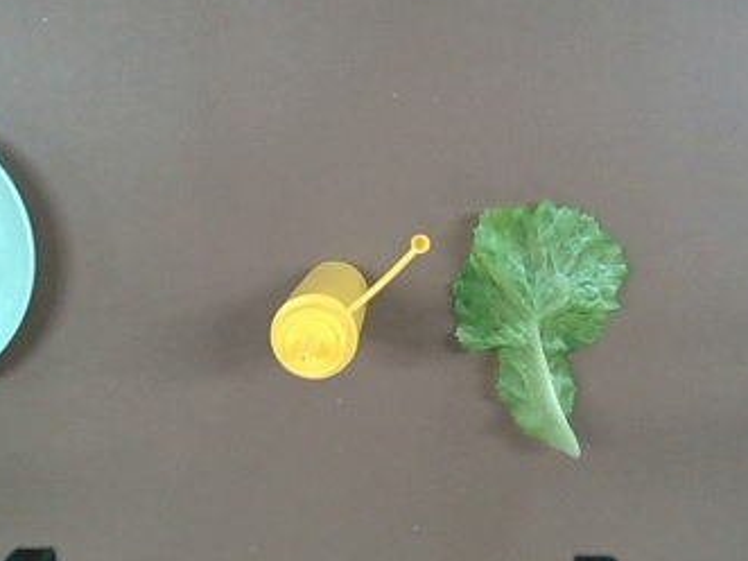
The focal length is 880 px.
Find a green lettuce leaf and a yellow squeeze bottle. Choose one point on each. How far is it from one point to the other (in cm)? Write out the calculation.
Green lettuce leaf: pixel (543, 274), depth ≈ 59.3 cm
Yellow squeeze bottle: pixel (317, 322), depth ≈ 46.5 cm
Offset in the image plane ≈ 14.5 cm
Depth offset = 59.3 - 46.5 = 12.8 cm
Total distance = √(offset in the image plane² + depth offset²) = √(14.5² + 12.8²) = 19.3 cm
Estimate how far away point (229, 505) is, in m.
0.638
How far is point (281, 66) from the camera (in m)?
0.596
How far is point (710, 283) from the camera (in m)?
0.609
